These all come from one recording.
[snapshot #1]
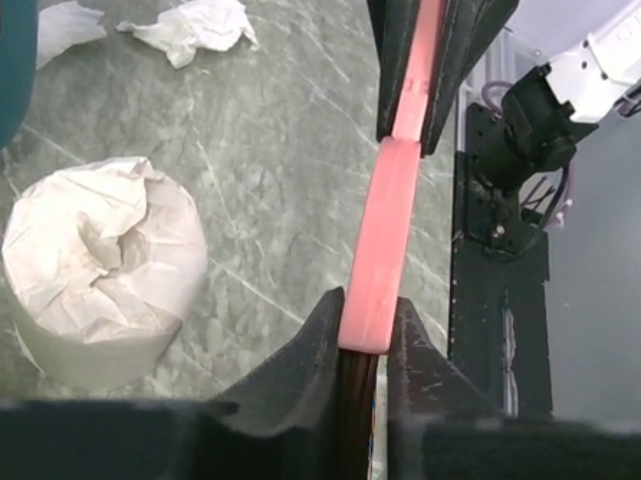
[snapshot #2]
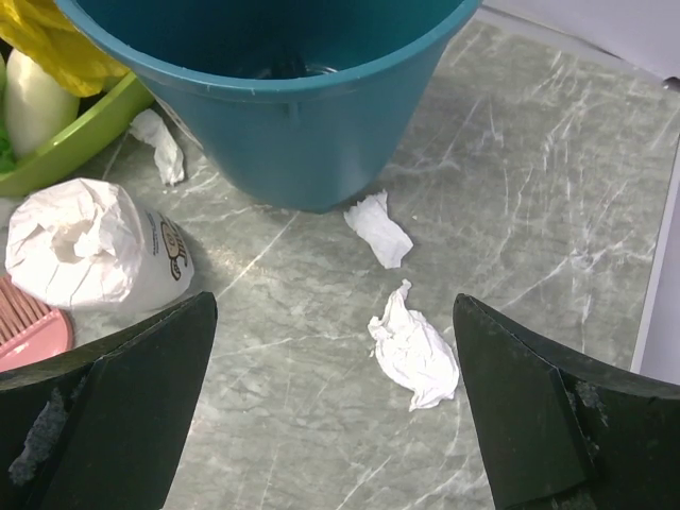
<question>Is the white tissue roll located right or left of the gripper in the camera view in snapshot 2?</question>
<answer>left</answer>
